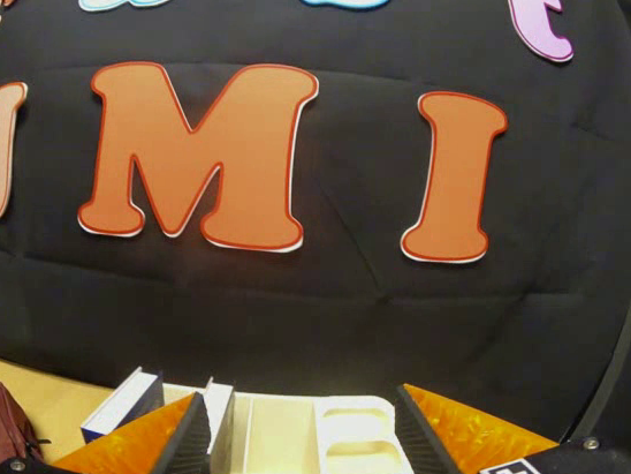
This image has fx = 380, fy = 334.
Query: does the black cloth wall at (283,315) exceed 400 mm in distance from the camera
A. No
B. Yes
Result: B
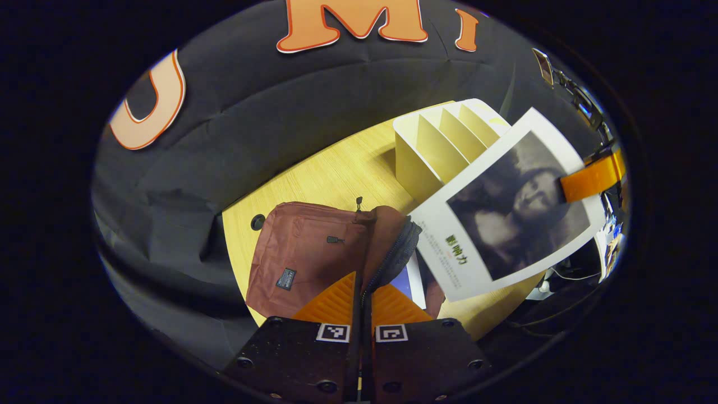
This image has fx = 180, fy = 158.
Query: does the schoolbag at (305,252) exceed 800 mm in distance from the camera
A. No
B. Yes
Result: A
